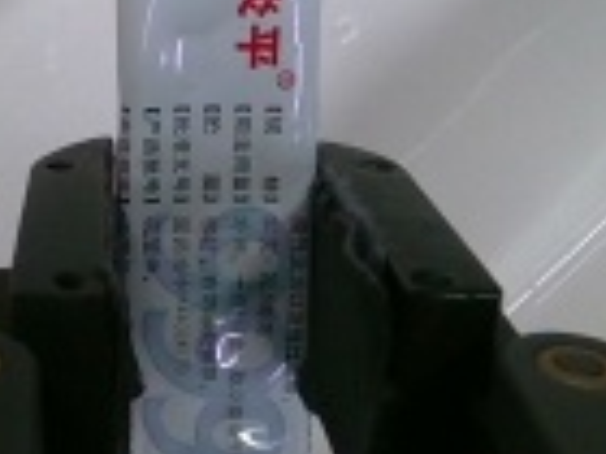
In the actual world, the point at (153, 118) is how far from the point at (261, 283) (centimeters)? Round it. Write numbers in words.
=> Two centimetres
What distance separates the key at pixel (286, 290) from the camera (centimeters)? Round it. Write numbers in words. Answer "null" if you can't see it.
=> null
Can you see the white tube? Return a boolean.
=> True
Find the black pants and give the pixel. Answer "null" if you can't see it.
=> null
